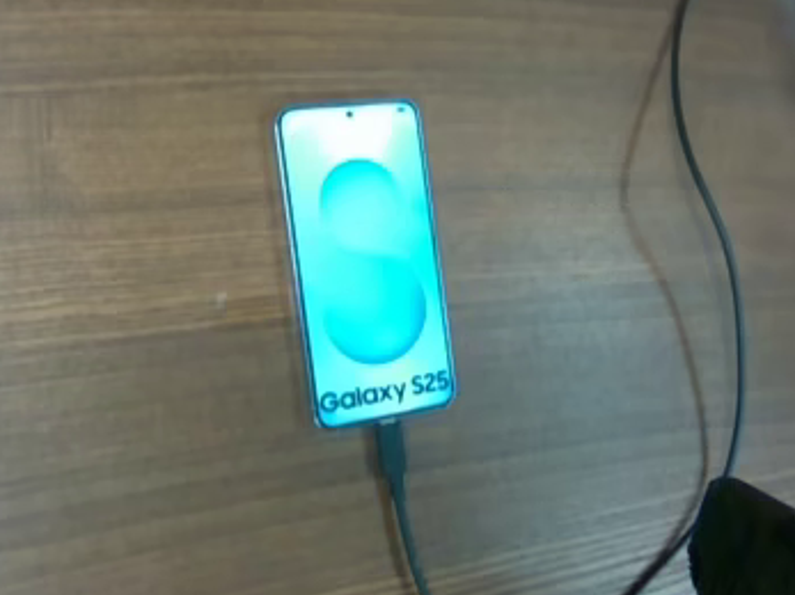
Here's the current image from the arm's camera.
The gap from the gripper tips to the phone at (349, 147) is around 26.0 centimeters.
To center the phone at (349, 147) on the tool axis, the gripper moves 0.5 centimeters right and 3.3 centimeters down.
